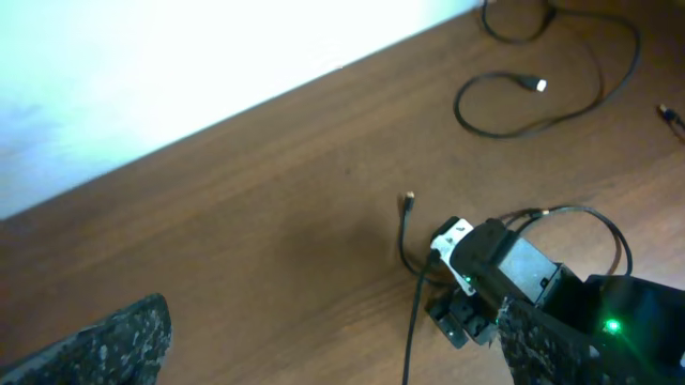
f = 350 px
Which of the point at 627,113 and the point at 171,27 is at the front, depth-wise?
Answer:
point at 171,27
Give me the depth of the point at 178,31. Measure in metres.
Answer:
0.459
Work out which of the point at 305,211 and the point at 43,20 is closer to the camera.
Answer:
point at 43,20
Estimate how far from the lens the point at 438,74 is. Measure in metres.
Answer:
0.643
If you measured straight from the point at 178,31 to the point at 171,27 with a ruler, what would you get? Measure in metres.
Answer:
0.010
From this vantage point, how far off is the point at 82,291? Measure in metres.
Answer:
0.539
